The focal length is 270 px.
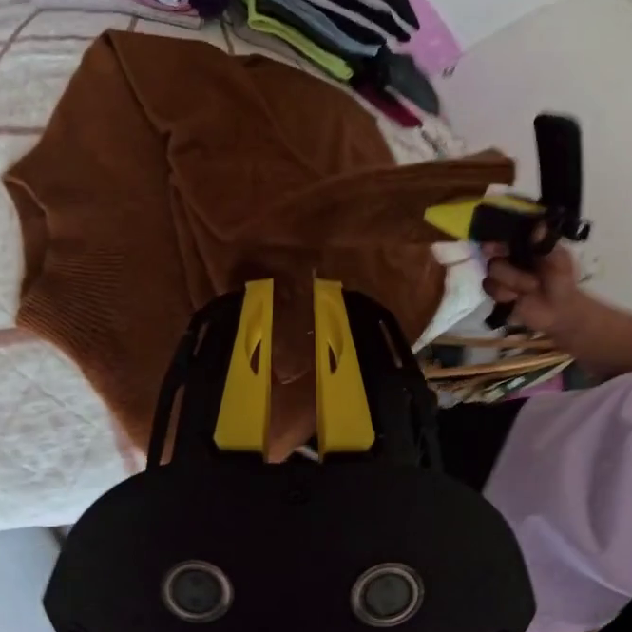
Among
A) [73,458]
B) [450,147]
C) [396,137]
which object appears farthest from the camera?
[450,147]

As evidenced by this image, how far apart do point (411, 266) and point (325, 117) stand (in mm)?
368

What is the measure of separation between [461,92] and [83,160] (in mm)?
2706

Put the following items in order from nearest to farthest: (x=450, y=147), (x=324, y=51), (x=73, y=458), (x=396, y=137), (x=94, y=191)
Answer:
(x=73, y=458)
(x=94, y=191)
(x=324, y=51)
(x=396, y=137)
(x=450, y=147)

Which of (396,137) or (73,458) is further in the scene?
(396,137)

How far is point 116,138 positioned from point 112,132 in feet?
0.03

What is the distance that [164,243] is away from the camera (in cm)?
24.1

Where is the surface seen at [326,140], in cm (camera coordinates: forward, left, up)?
(45.7, -2.9, 34.4)

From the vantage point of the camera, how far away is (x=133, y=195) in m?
0.22

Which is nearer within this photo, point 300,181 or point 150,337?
point 150,337

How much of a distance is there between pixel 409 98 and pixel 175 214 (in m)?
0.95

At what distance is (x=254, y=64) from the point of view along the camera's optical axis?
0.37 m

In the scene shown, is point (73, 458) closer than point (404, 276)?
Yes

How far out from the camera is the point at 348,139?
50.6 centimetres

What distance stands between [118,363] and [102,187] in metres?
0.18

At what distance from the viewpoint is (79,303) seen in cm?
17.6

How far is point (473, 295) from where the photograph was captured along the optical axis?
88.1cm

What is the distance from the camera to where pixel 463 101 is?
162.5cm

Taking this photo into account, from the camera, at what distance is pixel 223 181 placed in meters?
0.29

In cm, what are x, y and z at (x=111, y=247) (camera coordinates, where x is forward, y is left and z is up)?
(20.4, 19.7, 6.3)

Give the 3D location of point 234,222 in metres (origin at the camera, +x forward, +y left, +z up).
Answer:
(0.286, 0.094, 0.107)

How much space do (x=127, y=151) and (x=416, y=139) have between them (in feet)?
3.53

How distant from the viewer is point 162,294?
0.23 meters
